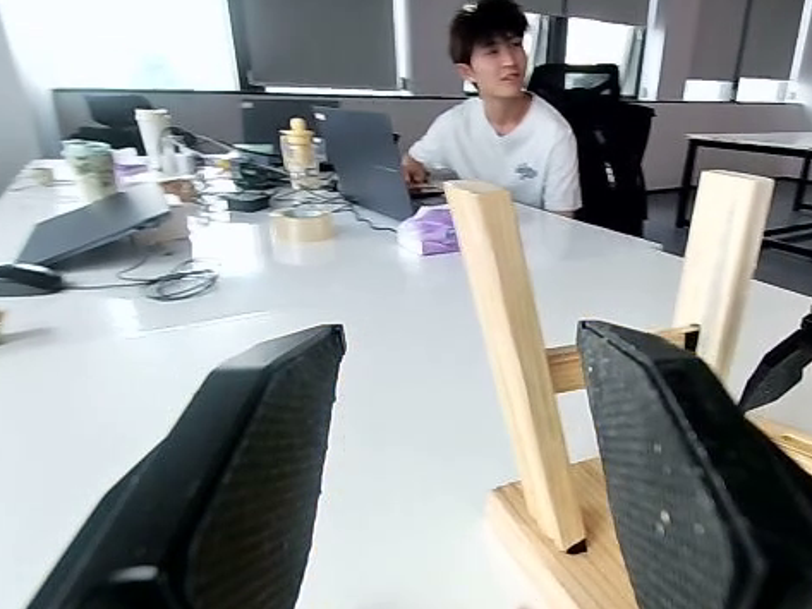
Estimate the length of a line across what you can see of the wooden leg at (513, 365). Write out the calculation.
Real span ≈ 2.9 cm
Edges: (493, 371), (546, 357)
Apparent span = sqrt((546 - 493)^2 + (371 - 357)^2) = 55 px
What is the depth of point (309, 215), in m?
0.997
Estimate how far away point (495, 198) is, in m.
0.229
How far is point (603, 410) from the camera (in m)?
0.088
